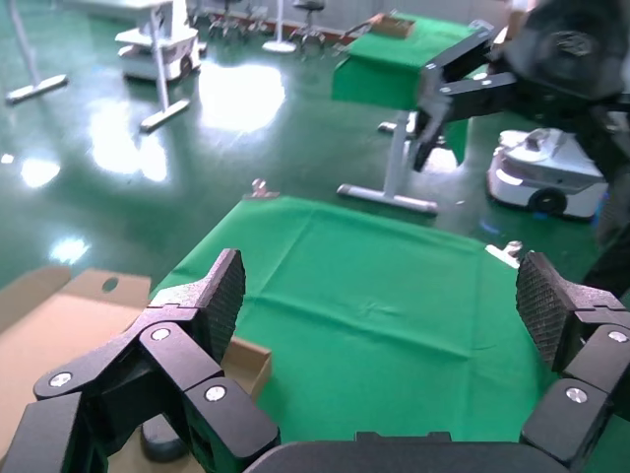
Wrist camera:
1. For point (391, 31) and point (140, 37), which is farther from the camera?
point (140, 37)
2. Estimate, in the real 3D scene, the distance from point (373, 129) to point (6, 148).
2.14 meters
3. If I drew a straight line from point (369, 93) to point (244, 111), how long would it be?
1.50 meters
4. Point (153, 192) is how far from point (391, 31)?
1.39 meters
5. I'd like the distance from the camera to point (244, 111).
3.06 meters
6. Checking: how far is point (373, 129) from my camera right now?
3.00 meters
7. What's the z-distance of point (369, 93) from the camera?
1.77 meters
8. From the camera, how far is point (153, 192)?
2.19 meters
